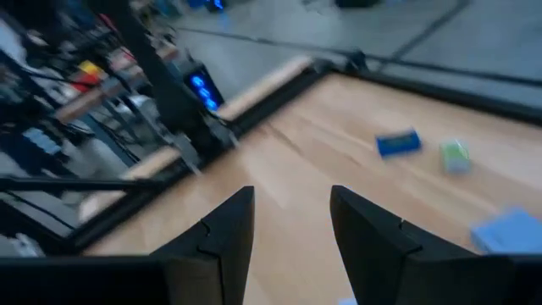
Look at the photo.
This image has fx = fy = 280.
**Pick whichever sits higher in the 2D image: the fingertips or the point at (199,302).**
the fingertips

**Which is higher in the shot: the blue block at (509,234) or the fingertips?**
the fingertips

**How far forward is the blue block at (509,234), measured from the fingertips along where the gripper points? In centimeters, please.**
13.6

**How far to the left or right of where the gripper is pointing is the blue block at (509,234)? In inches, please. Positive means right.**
9.2

